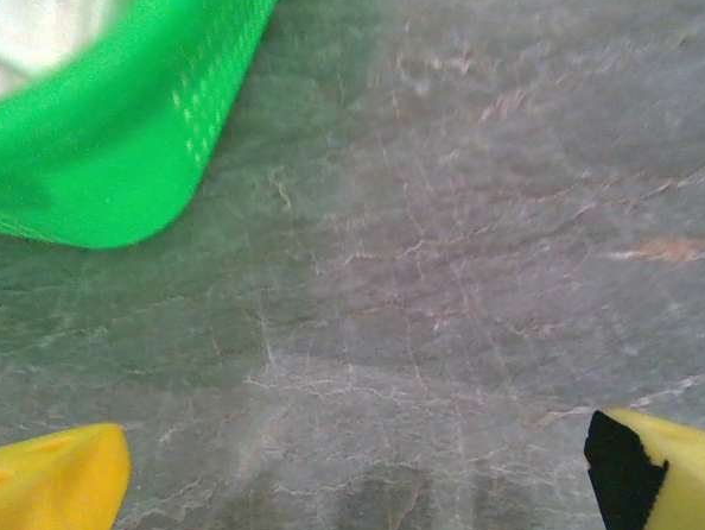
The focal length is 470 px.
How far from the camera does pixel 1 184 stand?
12.0 cm

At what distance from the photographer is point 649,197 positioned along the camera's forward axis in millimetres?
186

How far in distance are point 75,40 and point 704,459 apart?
5.86 inches

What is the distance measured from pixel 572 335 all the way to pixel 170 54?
0.15 meters

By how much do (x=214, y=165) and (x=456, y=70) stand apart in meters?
0.12

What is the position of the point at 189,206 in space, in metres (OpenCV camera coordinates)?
(-0.069, -0.025, 0.198)

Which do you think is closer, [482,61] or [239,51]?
[239,51]

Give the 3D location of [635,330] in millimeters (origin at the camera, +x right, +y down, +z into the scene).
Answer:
(99, 23, 162)

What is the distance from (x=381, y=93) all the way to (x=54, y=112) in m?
0.15

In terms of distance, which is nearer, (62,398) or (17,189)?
(17,189)

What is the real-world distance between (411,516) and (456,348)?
0.06 m

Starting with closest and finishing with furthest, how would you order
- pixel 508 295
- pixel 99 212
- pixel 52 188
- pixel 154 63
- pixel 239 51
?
pixel 154 63
pixel 52 188
pixel 99 212
pixel 508 295
pixel 239 51

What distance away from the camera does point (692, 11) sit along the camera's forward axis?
23.4cm

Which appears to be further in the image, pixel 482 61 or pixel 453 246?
pixel 482 61

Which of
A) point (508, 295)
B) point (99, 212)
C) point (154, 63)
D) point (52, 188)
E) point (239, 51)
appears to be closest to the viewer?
point (154, 63)

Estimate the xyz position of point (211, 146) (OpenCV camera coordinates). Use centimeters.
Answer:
(-5.9, -4.9, 19.4)

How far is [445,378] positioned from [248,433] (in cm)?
6.8

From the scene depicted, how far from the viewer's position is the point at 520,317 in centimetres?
16.7

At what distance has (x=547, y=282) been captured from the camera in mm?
172

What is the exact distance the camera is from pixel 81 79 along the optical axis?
10.0 centimetres

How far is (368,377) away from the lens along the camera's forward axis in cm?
16.0

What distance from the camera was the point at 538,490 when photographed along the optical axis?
141 millimetres

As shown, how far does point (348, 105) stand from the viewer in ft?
0.72
